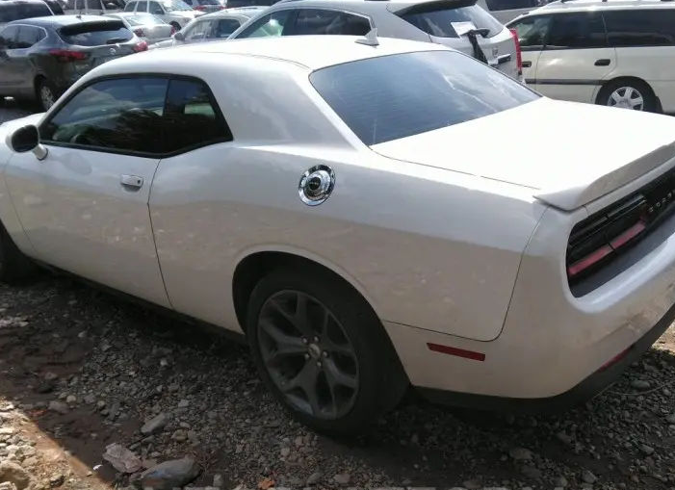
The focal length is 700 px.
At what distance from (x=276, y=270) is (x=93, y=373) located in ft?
4.91

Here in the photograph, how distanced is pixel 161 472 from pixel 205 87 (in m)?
1.74

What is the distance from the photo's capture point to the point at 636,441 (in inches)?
116

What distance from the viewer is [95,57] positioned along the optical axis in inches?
435

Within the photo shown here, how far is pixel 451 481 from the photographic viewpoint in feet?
9.19

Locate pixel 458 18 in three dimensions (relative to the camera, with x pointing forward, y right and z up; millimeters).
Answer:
(7500, 1298, 2416)

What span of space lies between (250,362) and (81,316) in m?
1.33

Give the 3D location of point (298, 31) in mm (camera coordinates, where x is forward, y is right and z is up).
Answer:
(8190, -456, 2477)

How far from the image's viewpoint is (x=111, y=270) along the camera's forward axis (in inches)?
152

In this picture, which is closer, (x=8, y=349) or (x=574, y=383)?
(x=574, y=383)

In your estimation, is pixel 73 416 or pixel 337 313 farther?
pixel 73 416

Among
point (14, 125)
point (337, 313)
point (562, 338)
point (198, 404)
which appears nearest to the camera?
point (562, 338)

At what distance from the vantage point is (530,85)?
950cm

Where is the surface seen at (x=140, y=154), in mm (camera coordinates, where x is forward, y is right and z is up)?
(3528, -984, 451)

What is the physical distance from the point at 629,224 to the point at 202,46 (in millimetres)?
2354

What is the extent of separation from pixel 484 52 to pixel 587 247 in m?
5.31

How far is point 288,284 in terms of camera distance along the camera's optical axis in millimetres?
2892

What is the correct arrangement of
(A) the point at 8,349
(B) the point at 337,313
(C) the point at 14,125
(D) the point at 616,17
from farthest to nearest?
1. (D) the point at 616,17
2. (C) the point at 14,125
3. (A) the point at 8,349
4. (B) the point at 337,313

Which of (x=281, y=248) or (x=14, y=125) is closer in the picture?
(x=281, y=248)

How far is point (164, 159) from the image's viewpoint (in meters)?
3.38

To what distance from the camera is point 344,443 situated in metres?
3.05

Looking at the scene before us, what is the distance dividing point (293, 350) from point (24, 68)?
10358mm

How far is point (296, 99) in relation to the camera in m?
3.00
